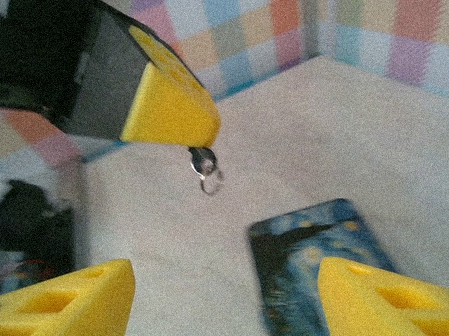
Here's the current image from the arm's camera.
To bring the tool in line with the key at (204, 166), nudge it left.
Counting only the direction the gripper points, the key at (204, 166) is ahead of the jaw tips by 5.7 cm.
